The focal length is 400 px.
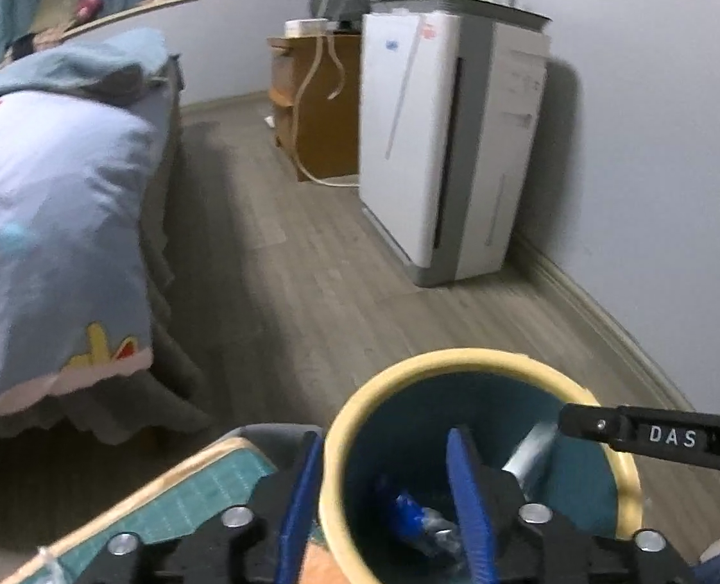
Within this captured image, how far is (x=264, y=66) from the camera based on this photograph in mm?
2429

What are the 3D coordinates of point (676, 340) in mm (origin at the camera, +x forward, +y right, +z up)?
(527, 554, -65)

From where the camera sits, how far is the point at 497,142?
0.685 meters

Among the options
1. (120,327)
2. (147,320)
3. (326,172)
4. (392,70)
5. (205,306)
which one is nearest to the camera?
(120,327)

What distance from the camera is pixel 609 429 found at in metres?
0.158

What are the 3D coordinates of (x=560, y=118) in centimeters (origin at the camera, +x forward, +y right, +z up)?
(68.4, 39.9, 37.1)

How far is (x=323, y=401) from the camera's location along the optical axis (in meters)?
0.626

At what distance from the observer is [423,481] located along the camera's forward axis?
1.352 feet

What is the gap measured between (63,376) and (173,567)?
32.2cm

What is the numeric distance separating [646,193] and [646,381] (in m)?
0.352

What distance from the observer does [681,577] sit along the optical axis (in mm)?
42

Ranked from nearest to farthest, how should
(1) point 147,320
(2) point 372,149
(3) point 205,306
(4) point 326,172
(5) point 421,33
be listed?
(1) point 147,320 < (5) point 421,33 < (3) point 205,306 < (2) point 372,149 < (4) point 326,172

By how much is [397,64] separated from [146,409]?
2.410 ft

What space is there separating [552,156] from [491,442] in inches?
24.76

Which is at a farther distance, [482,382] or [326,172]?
[326,172]

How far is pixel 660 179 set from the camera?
0.505m

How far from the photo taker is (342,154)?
127.5 centimetres

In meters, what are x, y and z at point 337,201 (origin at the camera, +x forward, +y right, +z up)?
(1.187, -0.069, 0.277)

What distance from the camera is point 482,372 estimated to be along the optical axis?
349mm

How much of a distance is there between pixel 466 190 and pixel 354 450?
0.586m

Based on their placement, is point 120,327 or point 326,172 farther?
point 326,172

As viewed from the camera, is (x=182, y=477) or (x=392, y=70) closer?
(x=182, y=477)

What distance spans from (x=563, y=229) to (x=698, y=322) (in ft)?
1.175
